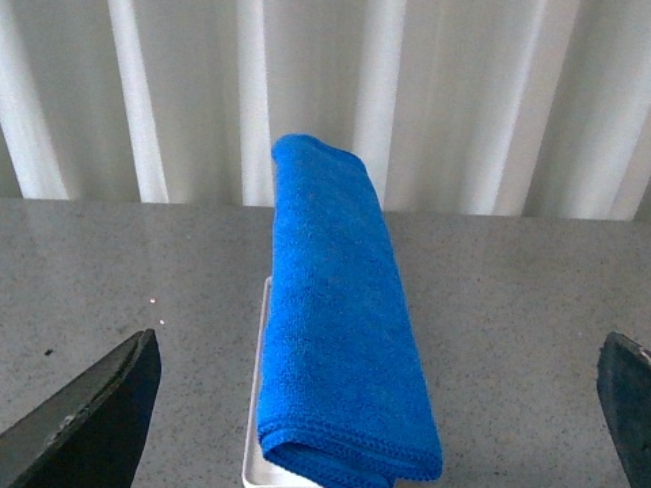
[request] Looking at this photo, is the pale curtain at (460,56) farther from the camera than pixel (110,411)?
[reply] yes
[request] I'd like the distance from the camera to pixel (335,475). I need it in mm.
[reply] It's about 286mm away.
[request] So how far away from us is pixel (544,465) in this picture (mm)?
[reply] Approximately 402mm.
[request] For pixel (48,42) and the towel at (345,313), which is farther from the camera?
[reply] I'd go with pixel (48,42).
[request] checking depth order, pixel (225,18) or pixel (332,214) nearer the camera?
[reply] The closer one is pixel (332,214).
[request] Distance from camera to pixel (559,147): does it exceed 450mm?
[reply] yes
